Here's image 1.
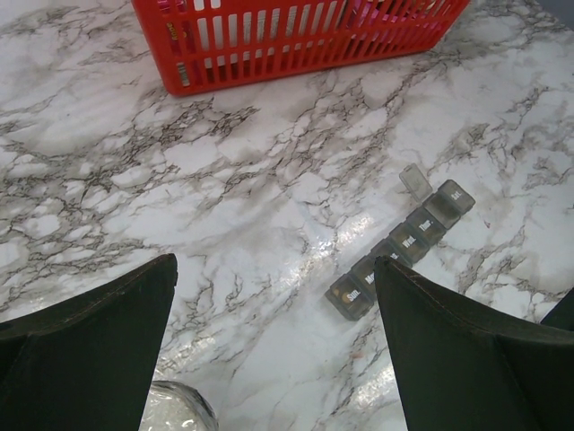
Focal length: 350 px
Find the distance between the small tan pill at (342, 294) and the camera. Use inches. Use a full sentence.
From the viewpoint of this photo, the small tan pill at (342, 294) is 12.7 inches away.
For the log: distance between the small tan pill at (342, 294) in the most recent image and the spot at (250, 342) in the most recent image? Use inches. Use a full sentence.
From the small tan pill at (342, 294) in the most recent image to the spot at (250, 342) in the most recent image it is 3.7 inches.
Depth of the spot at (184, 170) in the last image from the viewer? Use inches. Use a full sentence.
The range from the camera to the spot at (184, 170) in the last image is 14.9 inches.
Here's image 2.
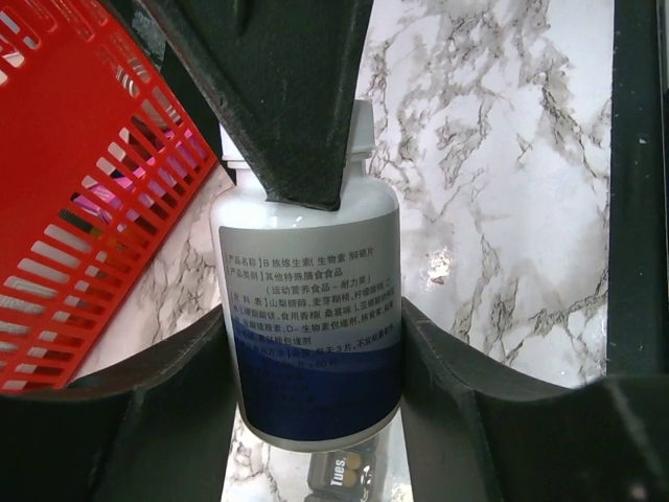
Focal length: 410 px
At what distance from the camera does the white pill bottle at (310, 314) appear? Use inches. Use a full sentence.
In this image, the depth of the white pill bottle at (310, 314) is roughly 3.9 inches.
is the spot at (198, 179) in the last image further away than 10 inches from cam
yes
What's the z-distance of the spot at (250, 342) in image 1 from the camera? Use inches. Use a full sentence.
From the lens, the spot at (250, 342) in image 1 is about 12.5 inches away.
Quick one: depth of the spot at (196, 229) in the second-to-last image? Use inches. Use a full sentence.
The z-distance from the camera to the spot at (196, 229) in the second-to-last image is 13.9 inches.
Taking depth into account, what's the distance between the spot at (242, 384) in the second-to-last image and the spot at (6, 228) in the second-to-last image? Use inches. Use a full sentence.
The direct distance between the spot at (242, 384) in the second-to-last image and the spot at (6, 228) in the second-to-last image works out to 10.4 inches.
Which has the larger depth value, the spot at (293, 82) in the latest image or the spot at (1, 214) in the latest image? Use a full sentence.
In terms of distance to the camera, between the spot at (293, 82) in the latest image and the spot at (1, 214) in the latest image the larger belongs to the spot at (1, 214) in the latest image.
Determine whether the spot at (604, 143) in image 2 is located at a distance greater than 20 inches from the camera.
no
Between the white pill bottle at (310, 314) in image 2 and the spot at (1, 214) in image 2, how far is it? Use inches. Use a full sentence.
Measured in 3D, the distance from the spot at (1, 214) in image 2 to the white pill bottle at (310, 314) in image 2 is 10.9 inches.
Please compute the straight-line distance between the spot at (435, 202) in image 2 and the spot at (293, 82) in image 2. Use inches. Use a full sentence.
The vector from the spot at (435, 202) in image 2 to the spot at (293, 82) in image 2 has a length of 10.5 inches.
